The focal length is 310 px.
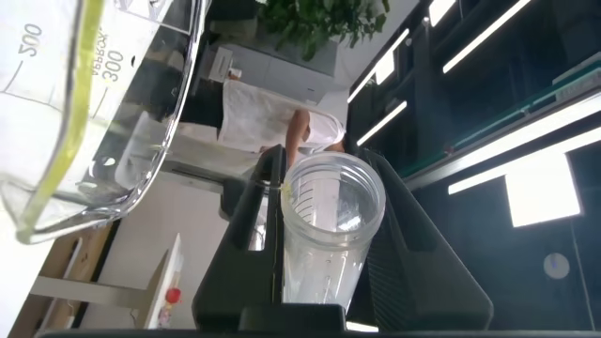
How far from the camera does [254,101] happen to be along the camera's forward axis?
4.793 feet

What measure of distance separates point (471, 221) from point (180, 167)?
10.175ft

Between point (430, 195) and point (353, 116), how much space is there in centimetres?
210.0

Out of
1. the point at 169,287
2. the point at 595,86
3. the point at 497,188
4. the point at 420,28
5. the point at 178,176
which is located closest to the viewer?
the point at 169,287

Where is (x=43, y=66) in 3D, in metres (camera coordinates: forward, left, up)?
(0.194, 0.164, 0.068)

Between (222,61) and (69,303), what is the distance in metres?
2.415

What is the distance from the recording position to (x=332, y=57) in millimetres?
3363

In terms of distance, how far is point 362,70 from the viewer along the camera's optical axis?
4119mm

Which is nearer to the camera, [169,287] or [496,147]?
[169,287]

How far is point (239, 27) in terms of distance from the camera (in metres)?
2.546

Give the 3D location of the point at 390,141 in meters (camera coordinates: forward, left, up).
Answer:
(4.742, -1.430, 0.482)

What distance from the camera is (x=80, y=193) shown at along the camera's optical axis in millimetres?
292

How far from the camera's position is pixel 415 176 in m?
3.908

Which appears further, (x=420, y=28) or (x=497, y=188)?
(x=420, y=28)

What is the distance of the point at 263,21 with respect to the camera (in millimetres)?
2821

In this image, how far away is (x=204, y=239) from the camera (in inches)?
117.24

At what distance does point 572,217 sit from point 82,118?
3096 millimetres

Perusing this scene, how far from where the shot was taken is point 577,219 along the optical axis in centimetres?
246.1

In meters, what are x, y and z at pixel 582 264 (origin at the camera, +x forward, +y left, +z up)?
(2.373, -2.236, -0.723)

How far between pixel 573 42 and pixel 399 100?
2.178 metres

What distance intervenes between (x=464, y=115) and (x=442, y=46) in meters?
1.146

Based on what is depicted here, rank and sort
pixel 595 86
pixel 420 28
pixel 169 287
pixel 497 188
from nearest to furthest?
pixel 169 287 < pixel 595 86 < pixel 497 188 < pixel 420 28
